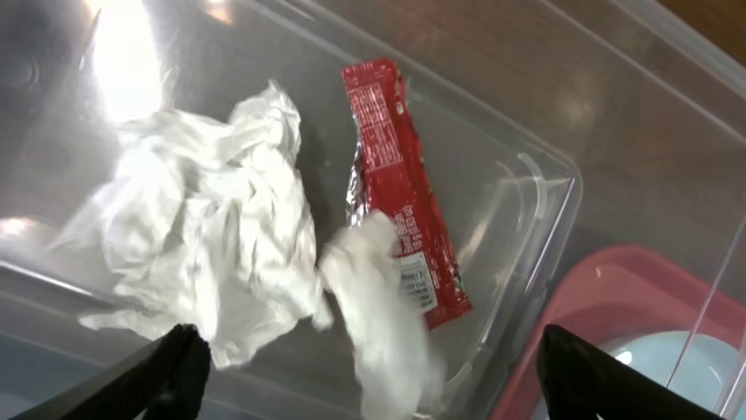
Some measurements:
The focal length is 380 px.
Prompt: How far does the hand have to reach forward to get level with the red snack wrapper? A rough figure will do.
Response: 9 cm

